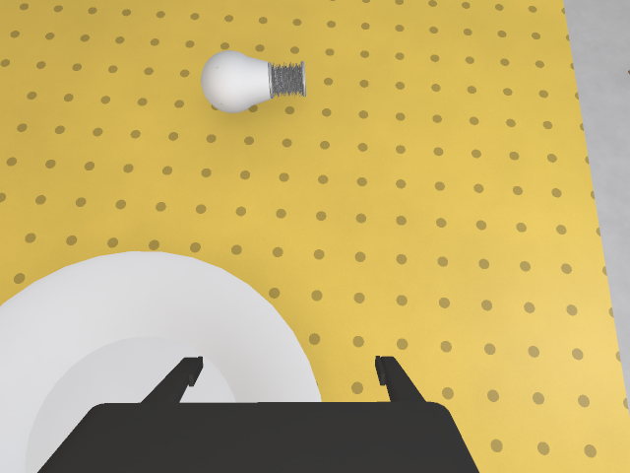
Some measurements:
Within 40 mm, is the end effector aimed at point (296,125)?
Nope

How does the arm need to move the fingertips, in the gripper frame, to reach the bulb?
21 mm left, 107 mm up and 57 mm forward

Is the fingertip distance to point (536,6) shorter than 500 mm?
Yep

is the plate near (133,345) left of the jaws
Yep

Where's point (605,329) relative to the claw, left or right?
Right

